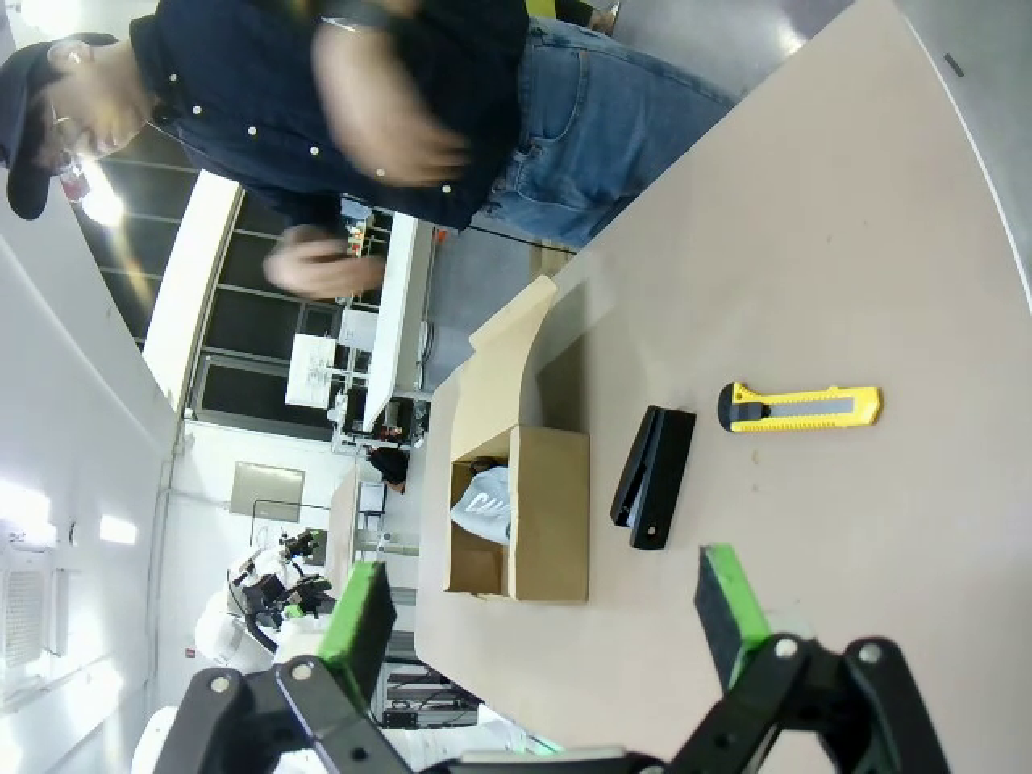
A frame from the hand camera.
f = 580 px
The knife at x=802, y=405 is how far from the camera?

360 mm

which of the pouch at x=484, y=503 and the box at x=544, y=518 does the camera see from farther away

The pouch

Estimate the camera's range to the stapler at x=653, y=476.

467 mm

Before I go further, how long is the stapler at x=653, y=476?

119 mm

